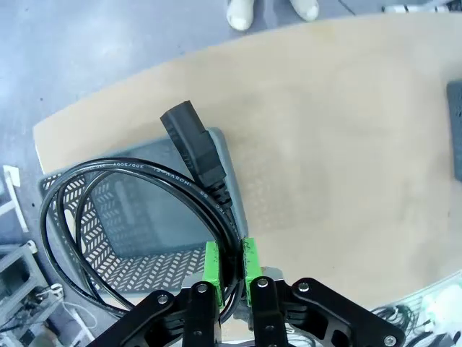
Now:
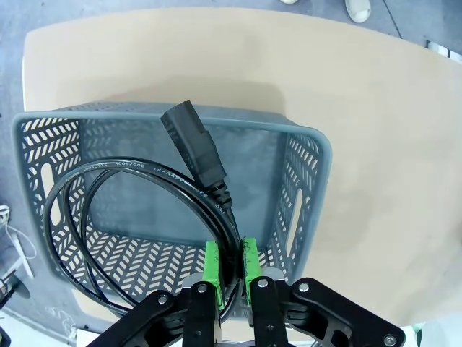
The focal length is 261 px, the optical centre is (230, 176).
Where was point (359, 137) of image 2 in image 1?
[283, 119]
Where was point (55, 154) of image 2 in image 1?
[72, 203]
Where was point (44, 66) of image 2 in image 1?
[51, 147]
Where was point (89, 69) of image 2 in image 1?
[81, 141]
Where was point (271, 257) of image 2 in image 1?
hidden
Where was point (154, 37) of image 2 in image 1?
[114, 106]
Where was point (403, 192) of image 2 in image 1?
[350, 150]
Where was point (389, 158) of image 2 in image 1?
[319, 126]
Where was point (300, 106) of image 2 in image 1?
[225, 115]
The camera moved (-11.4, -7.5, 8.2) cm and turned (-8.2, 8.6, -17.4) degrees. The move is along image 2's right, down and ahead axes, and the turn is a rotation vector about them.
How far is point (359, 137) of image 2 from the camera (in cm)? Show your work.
In image 1: (283, 119)
Lens distortion: too large to triangulate
Depth ≈ 31.3 cm
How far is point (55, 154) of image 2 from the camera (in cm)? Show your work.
In image 1: (72, 203)
Lens distortion: too large to triangulate
Depth ≈ 27.3 cm
